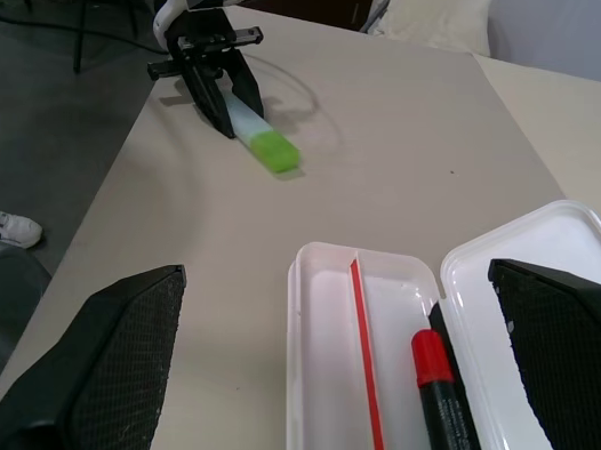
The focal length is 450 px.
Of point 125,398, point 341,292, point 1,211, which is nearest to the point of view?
point 125,398

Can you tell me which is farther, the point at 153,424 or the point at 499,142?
the point at 499,142

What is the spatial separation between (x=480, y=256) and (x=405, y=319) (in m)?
0.06

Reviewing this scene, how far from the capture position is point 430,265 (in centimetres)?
32.5

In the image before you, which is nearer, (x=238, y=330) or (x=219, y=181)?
(x=238, y=330)

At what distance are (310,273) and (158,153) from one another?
0.16 metres

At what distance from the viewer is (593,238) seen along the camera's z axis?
23.2 cm

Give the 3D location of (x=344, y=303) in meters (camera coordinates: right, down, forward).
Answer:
(0.028, 0.049, 0.279)

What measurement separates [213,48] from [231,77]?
3.3 centimetres

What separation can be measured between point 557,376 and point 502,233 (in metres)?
0.20

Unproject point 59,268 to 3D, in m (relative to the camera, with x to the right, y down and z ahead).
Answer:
(-0.139, 0.026, 0.260)

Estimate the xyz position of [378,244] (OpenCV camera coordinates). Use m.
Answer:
(0.057, 0.015, 0.328)

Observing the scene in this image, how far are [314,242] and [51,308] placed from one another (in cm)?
15.5

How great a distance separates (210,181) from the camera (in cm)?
34.4

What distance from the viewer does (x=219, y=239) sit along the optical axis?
0.982 ft

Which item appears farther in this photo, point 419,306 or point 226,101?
point 226,101

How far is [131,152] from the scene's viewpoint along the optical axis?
1.143ft

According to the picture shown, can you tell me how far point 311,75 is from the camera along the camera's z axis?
51.9 cm

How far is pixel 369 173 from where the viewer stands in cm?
39.7

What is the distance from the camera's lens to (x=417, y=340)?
252mm

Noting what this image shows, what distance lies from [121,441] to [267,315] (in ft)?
0.64

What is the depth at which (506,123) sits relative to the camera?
54.3 centimetres

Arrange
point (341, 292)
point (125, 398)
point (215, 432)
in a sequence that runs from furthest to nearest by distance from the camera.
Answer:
point (341, 292), point (215, 432), point (125, 398)
